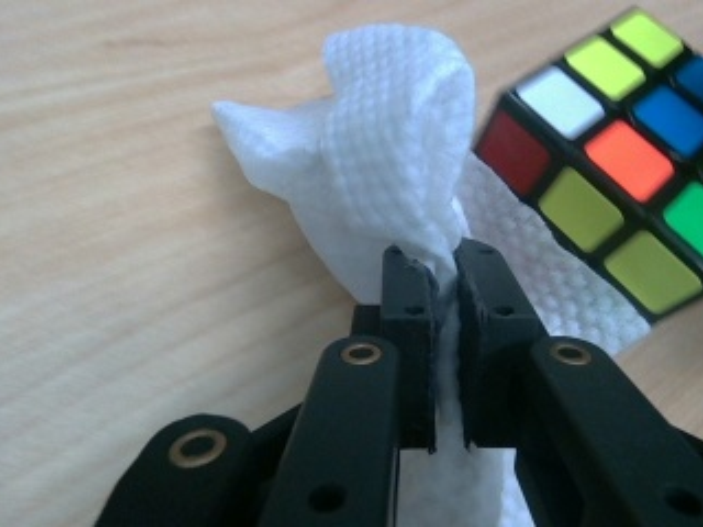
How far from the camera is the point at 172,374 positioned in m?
0.119

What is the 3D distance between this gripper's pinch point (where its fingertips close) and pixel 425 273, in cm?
4.0

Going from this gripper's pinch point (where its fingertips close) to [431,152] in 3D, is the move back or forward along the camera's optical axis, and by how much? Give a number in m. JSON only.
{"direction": "back", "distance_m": 0.040}

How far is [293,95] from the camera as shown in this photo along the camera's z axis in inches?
6.44

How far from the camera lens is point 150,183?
142mm

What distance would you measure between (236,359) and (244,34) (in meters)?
0.119

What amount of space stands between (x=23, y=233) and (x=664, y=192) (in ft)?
0.500

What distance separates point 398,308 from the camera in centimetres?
6.5

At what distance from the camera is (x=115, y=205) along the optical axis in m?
0.138

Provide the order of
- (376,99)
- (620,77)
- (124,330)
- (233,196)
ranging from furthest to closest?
(233,196) → (124,330) → (620,77) → (376,99)

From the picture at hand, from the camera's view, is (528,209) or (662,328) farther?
(662,328)

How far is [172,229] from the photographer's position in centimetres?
13.6

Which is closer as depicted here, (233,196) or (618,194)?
(618,194)

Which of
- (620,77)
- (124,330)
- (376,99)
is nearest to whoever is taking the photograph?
(376,99)

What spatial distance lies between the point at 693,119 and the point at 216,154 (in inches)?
4.96

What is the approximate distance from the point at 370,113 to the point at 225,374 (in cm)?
7.7

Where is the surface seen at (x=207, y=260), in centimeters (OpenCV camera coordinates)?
(-3.9, -0.1, 13.3)

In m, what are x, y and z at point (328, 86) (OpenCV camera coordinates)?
(-0.008, -0.062, 0.167)

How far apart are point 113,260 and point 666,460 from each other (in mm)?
129

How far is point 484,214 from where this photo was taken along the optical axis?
111mm

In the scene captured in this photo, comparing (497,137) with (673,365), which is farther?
(673,365)

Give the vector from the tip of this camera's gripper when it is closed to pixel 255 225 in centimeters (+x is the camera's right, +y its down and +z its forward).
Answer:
(-4.7, -1.9, 2.7)

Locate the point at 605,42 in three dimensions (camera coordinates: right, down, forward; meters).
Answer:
(0.059, -0.051, 0.105)

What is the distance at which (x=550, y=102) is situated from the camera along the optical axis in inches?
3.73

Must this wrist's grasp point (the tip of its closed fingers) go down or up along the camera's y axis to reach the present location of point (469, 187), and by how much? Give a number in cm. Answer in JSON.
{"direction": "up", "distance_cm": 2.6}

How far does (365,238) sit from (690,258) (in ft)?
0.192

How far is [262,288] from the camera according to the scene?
13.1cm
